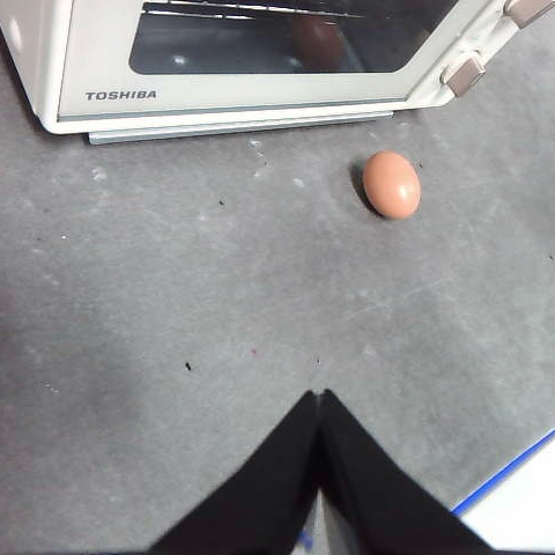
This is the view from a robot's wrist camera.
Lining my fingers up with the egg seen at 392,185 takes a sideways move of 0.06 m to the right.
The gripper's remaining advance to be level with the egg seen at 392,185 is 0.32 m.
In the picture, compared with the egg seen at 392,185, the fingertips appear lower.
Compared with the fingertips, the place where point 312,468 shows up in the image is lower.
